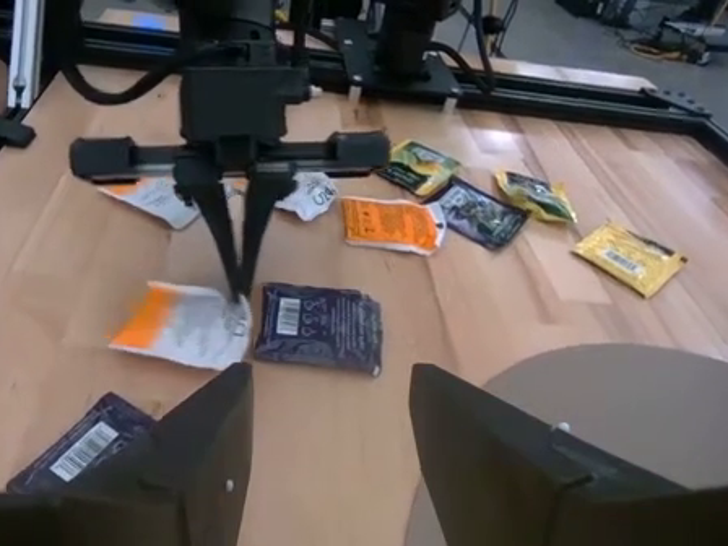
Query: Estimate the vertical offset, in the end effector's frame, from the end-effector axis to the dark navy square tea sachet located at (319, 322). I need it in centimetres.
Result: Down by 7.3 cm.
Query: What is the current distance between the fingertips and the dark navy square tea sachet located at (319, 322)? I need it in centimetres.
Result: 21.3 cm.
